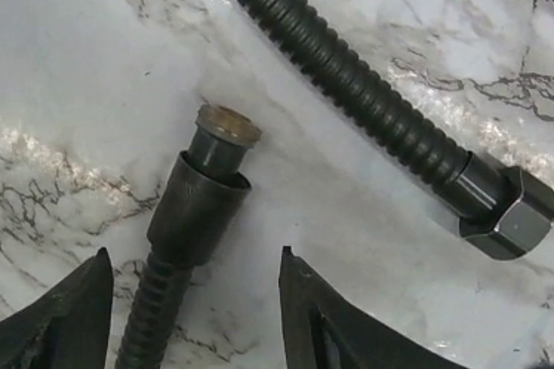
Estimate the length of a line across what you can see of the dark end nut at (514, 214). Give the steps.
Real size ≈ 2.3 cm
Edge pixels: (485, 251), (541, 181)
Size in the image = √((541 - 485)² + (251 - 181)²) = 90 px
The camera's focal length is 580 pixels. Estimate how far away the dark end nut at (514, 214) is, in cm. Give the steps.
Depth = focal length · real size / size in the image = 580 · 2.3 / 90 = 14.8 cm
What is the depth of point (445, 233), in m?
0.171
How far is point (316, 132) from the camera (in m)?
0.165
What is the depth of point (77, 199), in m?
0.173
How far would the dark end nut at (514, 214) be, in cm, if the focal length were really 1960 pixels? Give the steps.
Depth = focal length · real size / size in the image = 1960 · 2.3 / 90 = 50.1 cm
